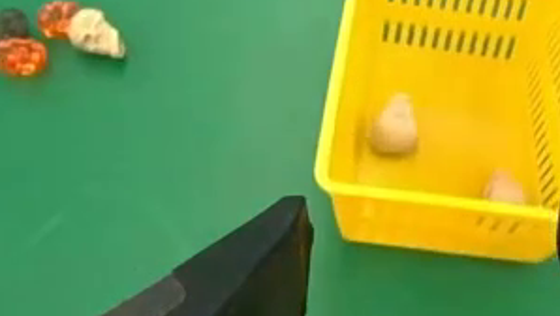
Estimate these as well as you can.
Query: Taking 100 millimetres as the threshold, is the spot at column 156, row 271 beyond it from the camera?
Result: Yes
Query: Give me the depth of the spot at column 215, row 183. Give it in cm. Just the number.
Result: 28.3
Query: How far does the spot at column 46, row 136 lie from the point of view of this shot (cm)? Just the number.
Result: 29.9
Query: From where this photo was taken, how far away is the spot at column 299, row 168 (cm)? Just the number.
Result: 28.8
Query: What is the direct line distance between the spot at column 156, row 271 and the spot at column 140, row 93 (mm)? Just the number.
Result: 100
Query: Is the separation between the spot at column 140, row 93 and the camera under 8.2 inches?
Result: No
